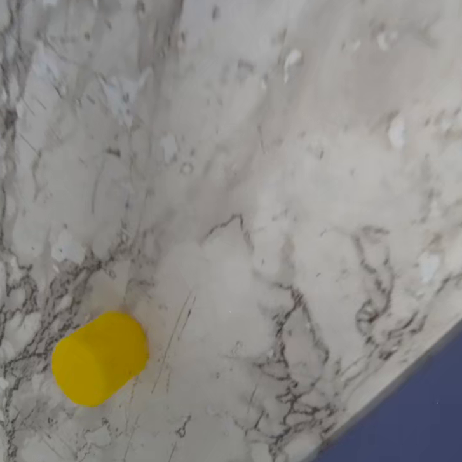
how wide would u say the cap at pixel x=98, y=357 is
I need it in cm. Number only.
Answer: 2.5
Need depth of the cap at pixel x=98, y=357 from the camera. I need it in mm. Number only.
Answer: 145
